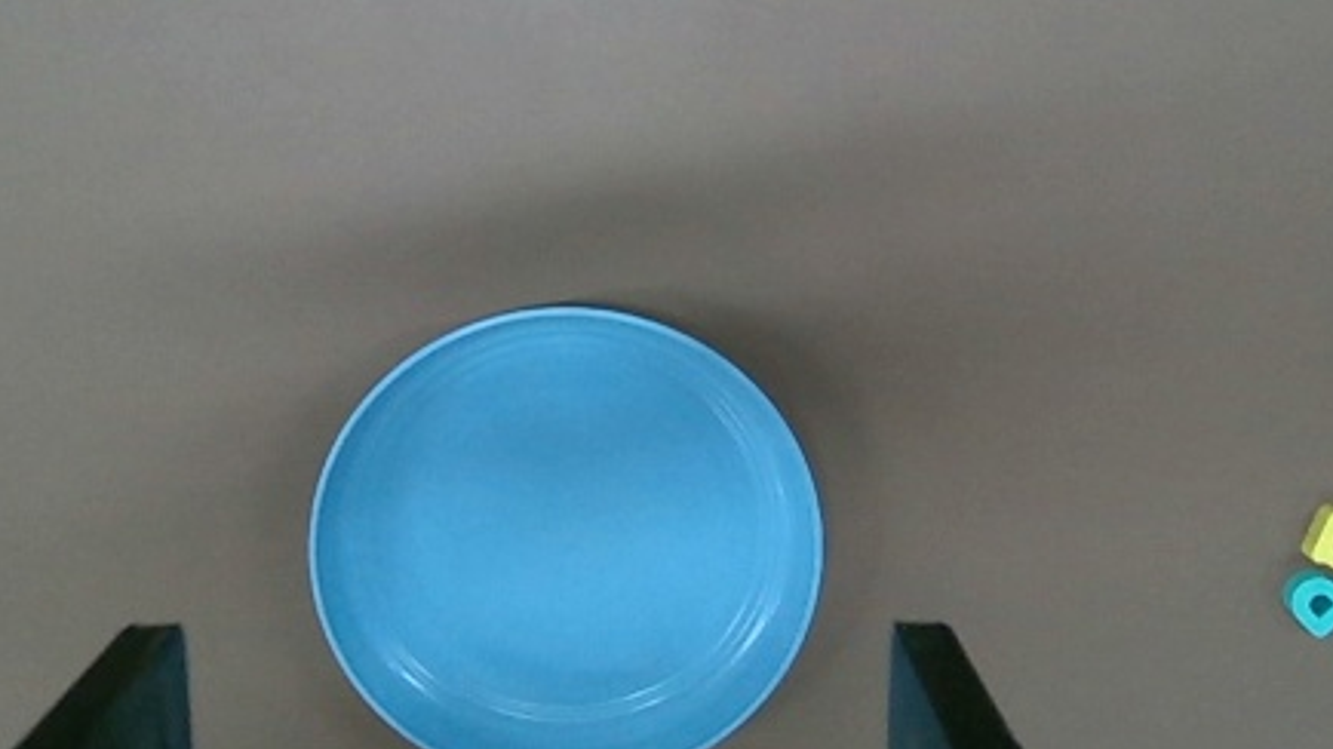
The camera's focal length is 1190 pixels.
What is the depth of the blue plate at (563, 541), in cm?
45.7
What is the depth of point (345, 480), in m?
0.457
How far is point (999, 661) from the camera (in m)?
0.495
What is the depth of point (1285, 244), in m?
0.474
